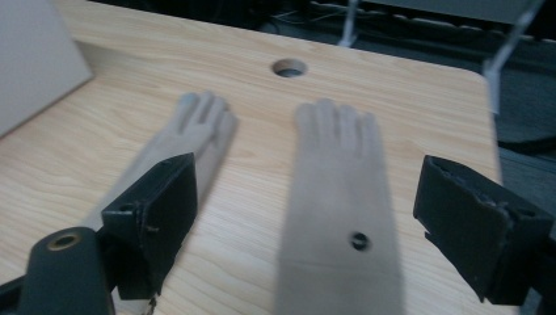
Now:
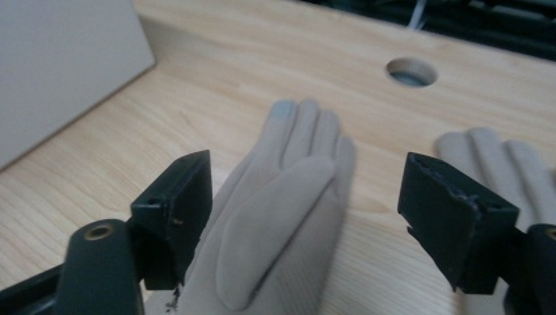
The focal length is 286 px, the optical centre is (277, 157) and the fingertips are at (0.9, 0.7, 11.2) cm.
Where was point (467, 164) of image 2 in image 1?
[307, 122]
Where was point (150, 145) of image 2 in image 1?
[87, 132]
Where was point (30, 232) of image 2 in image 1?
out of view
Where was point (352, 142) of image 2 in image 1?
[235, 116]
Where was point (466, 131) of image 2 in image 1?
[315, 102]
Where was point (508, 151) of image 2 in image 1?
[335, 111]
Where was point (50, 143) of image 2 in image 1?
[5, 139]
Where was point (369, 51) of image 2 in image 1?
[260, 56]
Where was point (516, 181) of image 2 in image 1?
[333, 128]
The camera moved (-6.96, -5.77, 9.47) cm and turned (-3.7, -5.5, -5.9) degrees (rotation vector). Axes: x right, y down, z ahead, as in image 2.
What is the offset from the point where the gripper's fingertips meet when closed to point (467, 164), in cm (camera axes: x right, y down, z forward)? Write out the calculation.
Same point in image 1: (307, 122)
Lens distortion: small
Without the rotation = (307, 122) rotated by (3.7, 5.5, 5.9) degrees = (340, 107)
Shift in x = 340 - 467 = -127 px
Pixels from centre = 340 - 277 = 63 px
Depth = (focal length · move right - pixels from centre · move ahead) / shift = (286 · (-6.96) - 63 · 9.47) / (-127) = (-1990.56 - 596.61) / (-127) = -2587.17 / (-127) = 20.4 cm
Right of the camera = (x - centre x) · depth / focal length = (467 - 277) · 20.4 / 286 = 13.6 cm
Down from the camera = (y - centre y) · depth / focal length = (164 - 157) · 20.4 / 286 = 0.5 cm
Offset = (right, down, depth) - fingertips = (13.6, 0.5, 20.4) - (0.9, 0.7, 11.2) = (12.7, -0.2, 9.2) cm
Between the fingers? no
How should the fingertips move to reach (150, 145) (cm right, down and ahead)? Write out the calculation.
Same point in image 1: (87, 132)
Lens distortion: small
Without the rotation = (87, 132) rotated by (3.7, 5.5, 5.9) degrees = (127, 98)
Shift in y = 98 - 145 = -47 px
Pixels from centre = 98 - 157 = -59 px
Depth = (focal length · move down - pixels from centre · move ahead) / shift = (286 · (-5.77) - (-59) · 9.47) / (-47) = (-1650.22 - (-558.73)) / (-47) = -1091.49 / (-47) = 23.2 cm
Right of the camera = (x - centre x) · depth / focal length = (150 - 277) · 23.2 / 286 = -10.3 cm
Down from the camera = (y - centre y) · depth / focal length = (145 - 157) · 23.2 / 286 = -1.0 cm
Offset = (right, down, depth) - fingertips = (-10.3, -1.0, 23.2) - (0.9, 0.7, 11.2) = (-11.2, -1.7, 12.0) cm
Between the fingers? no
